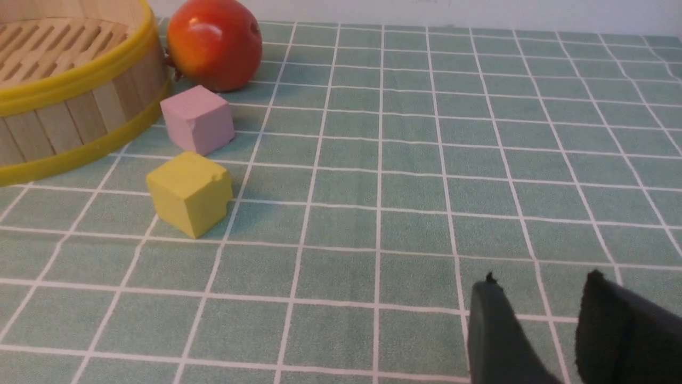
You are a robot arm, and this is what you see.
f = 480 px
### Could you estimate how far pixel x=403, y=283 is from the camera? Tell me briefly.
Pixel x=403, y=283 lies at roughly 0.280 meters from the camera.

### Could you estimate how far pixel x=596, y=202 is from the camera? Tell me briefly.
Pixel x=596, y=202 lies at roughly 0.332 meters from the camera.

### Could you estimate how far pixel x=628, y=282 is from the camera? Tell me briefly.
Pixel x=628, y=282 lies at roughly 0.280 meters from the camera.

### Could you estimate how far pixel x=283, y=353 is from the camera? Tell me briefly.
Pixel x=283, y=353 lies at roughly 0.247 meters from the camera.

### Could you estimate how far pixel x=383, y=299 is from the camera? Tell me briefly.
Pixel x=383, y=299 lies at roughly 0.272 meters from the camera.

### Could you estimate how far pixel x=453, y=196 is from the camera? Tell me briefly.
Pixel x=453, y=196 lies at roughly 0.338 meters from the camera.

